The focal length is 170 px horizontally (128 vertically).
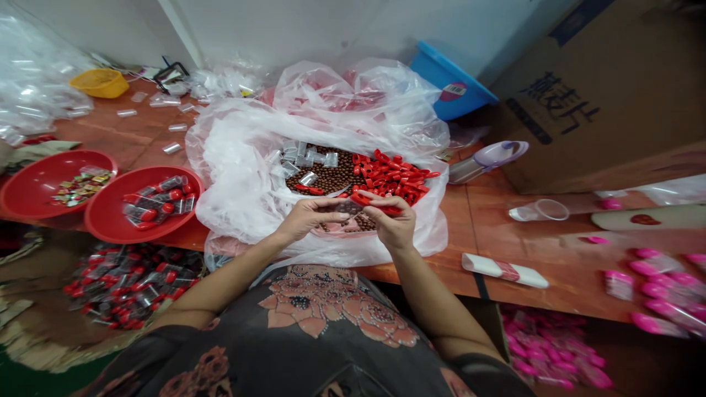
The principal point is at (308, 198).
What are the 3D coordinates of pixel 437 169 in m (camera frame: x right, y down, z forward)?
(0.354, -0.104, 0.474)

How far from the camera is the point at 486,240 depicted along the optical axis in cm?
44.4

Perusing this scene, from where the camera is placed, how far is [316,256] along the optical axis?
1.133 ft

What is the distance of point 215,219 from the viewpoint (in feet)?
1.163

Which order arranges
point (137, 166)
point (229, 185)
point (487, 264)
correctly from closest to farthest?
1. point (229, 185)
2. point (487, 264)
3. point (137, 166)

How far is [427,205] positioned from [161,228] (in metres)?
0.656

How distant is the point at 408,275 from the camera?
0.940ft

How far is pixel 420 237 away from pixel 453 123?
58.7cm

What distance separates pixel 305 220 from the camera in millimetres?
259

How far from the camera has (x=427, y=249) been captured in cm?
37.7

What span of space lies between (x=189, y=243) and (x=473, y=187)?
81.7 centimetres

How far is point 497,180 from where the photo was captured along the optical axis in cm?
52.9

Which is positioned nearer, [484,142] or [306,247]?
[306,247]

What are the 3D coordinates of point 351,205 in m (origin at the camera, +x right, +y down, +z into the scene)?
(0.071, 0.015, 0.285)

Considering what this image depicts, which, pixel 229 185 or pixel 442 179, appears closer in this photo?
pixel 229 185

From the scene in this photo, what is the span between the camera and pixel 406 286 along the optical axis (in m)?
0.298

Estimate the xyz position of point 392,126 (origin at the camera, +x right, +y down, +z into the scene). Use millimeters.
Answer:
(217, -247, 446)

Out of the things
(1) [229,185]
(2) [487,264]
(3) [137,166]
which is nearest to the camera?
(1) [229,185]

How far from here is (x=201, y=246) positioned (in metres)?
0.432

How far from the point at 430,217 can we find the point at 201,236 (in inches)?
21.51

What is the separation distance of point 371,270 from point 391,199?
0.258m

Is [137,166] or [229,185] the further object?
[137,166]

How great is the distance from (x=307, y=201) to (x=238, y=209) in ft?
0.526
